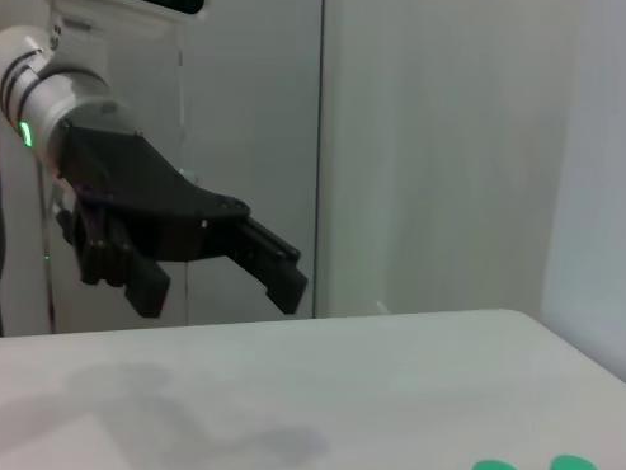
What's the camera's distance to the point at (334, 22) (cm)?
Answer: Roughly 175.6 centimeters from the viewpoint.
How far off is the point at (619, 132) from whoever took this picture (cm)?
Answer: Looks like 77.0 centimeters.
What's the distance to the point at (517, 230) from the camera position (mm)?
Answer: I'd say 1147 millimeters.
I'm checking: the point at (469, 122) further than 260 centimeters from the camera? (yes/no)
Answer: No
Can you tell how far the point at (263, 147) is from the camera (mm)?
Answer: About 1868 millimeters.
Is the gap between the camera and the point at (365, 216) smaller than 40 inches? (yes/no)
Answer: No
